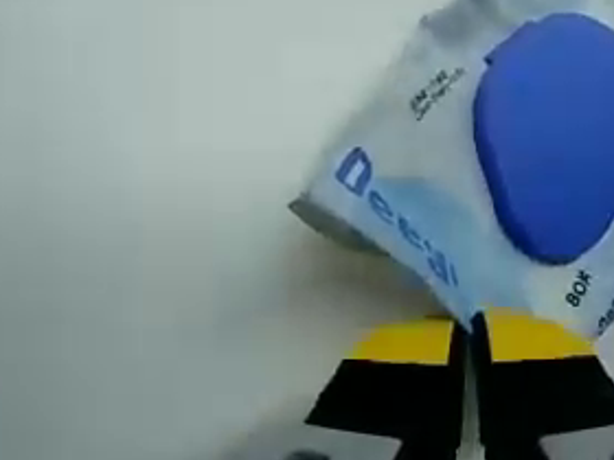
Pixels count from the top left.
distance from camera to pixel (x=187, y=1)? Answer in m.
0.155 m
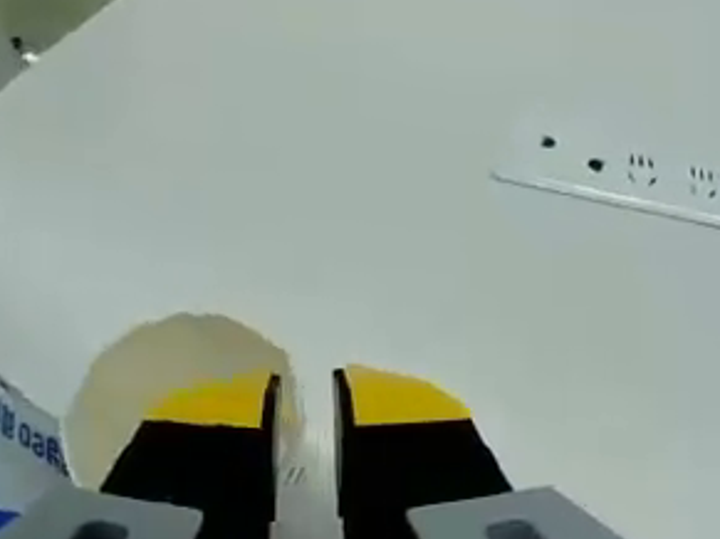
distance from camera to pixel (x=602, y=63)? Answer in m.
0.333 m
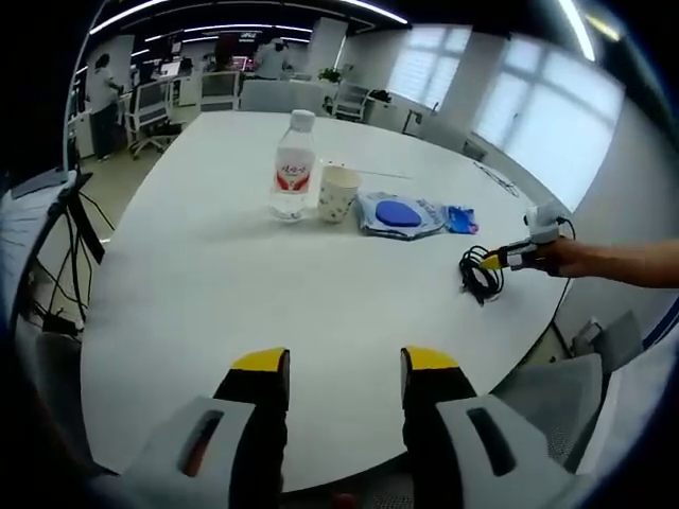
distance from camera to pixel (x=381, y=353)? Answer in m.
0.243 m
